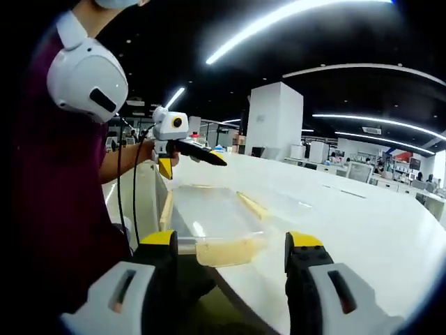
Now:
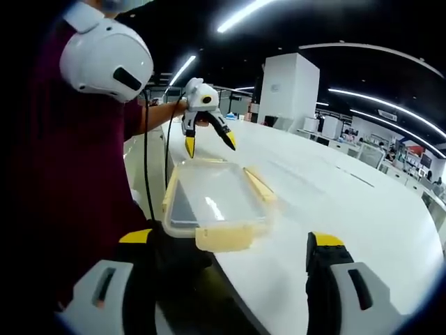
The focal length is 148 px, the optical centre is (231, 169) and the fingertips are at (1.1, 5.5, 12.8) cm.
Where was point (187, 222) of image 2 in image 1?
[186, 238]
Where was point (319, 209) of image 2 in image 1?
[314, 222]
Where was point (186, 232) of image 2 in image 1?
[186, 248]
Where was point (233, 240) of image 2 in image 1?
[234, 254]
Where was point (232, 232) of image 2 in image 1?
[232, 245]
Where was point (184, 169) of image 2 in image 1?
[178, 193]
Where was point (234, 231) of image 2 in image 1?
[234, 244]
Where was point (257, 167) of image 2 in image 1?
[249, 191]
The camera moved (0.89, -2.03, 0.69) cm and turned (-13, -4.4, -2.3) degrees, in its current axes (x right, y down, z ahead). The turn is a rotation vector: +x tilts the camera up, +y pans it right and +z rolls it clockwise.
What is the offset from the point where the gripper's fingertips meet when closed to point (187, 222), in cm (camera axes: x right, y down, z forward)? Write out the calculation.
In image 1: (186, 238)
Lens distortion: too large to triangulate
Depth by eye ≈ 15.9 cm
Right of the camera ≈ -5.2 cm
Down from the camera ≈ 6.1 cm
From the fingertips = (right, down, depth) - fingertips = (-5.2, 6.1, 15.9) - (1.1, 5.5, 12.8) = (-6.3, 0.6, 3.1) cm
Between the fingers? no
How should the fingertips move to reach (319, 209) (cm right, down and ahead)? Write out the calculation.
In image 1: (314, 222)
Lens distortion: too large to triangulate
Depth by eye ≈ 21.7 cm
Right of the camera ≈ 15.2 cm
Down from the camera ≈ 6.8 cm
From the fingertips = (right, down, depth) - fingertips = (15.2, 6.8, 21.7) - (1.1, 5.5, 12.8) = (14.1, 1.3, 8.9) cm
Between the fingers? no
